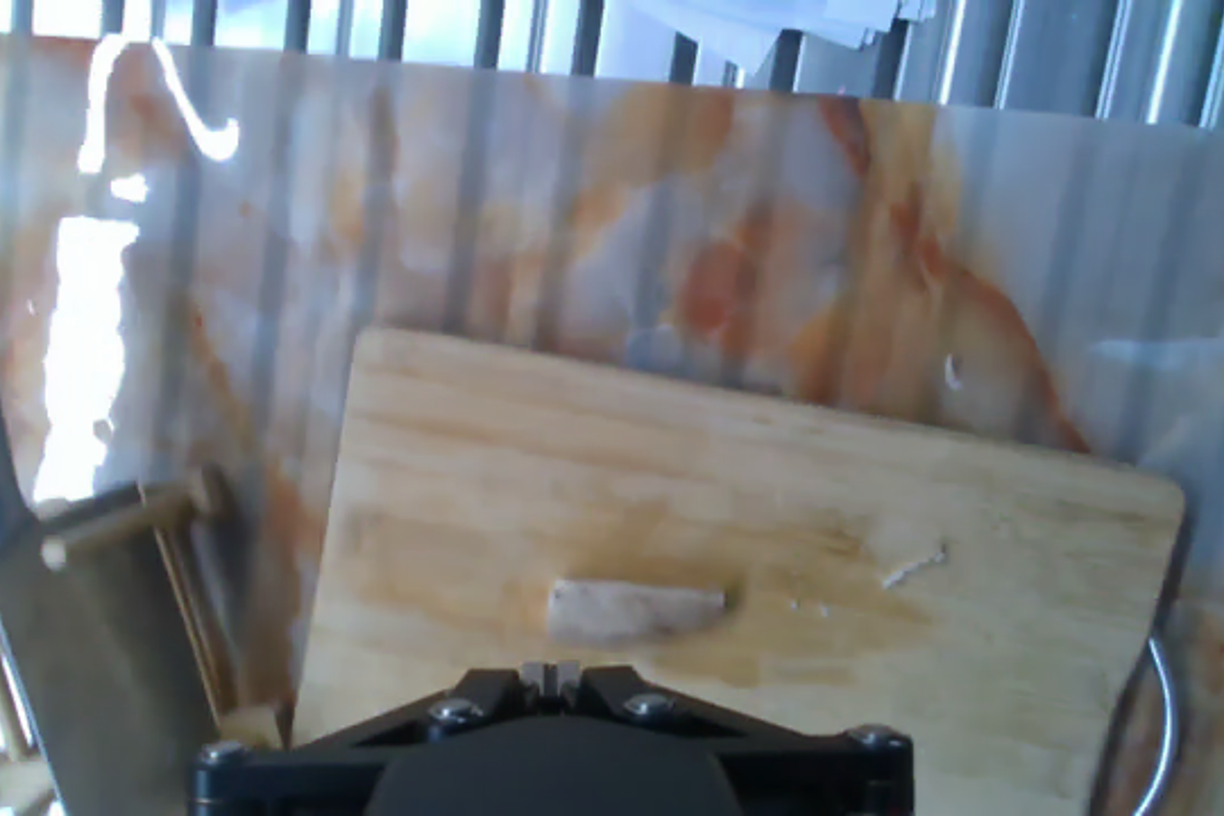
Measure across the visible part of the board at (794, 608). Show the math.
Actual span: about 33.7 cm
Opposite edges: (327, 532), (1133, 664)
Span in pixels = sqrt((1133 - 327)^2 + (664 - 532)^2) = 817 px
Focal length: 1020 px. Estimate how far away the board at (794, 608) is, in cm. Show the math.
Depth = focal length * actual span / span in pixels = 1020 * 33.7 / 817 = 42.1 cm
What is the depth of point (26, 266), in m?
0.440
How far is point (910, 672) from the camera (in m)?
0.422
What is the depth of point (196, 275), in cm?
43.8
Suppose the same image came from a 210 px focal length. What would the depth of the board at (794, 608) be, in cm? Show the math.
Depth = focal length * actual span / span in pixels = 210 * 33.7 / 817 = 8.7 cm
